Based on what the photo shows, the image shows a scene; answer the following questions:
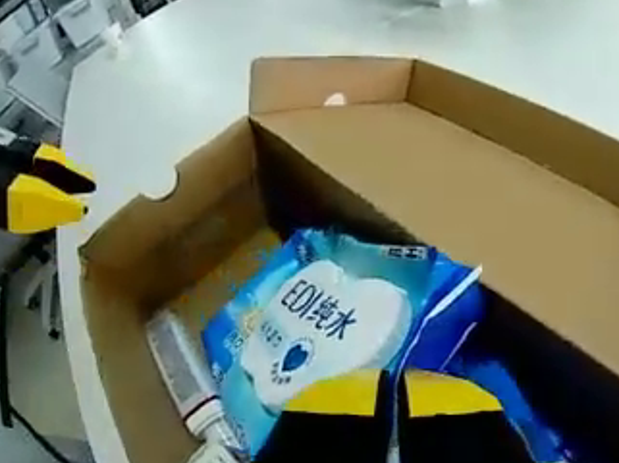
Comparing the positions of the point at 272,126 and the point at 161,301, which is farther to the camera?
the point at 161,301

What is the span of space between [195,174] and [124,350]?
122mm

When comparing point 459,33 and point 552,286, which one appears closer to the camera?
point 552,286

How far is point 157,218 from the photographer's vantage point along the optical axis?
0.265 m

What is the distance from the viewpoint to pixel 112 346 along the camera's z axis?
0.674ft

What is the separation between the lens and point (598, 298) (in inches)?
4.96

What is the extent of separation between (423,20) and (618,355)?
512 mm

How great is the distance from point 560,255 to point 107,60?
1235 millimetres

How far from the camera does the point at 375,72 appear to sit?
308mm

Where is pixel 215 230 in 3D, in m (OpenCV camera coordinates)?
(-0.070, 0.000, 0.294)

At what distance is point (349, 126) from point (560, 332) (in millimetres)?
194

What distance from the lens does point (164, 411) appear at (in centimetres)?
20.2

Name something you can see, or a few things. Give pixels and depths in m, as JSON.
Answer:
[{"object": "blue wipes pack", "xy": [319, 326], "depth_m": 0.154}, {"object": "shoe box", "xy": [544, 238], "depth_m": 0.162}]

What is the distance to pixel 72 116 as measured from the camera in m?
0.781

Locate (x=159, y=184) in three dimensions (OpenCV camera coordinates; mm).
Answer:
(-170, -49, 432)

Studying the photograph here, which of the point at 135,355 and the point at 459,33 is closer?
the point at 135,355

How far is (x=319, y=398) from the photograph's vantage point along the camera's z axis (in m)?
0.096

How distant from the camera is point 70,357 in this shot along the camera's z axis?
312mm
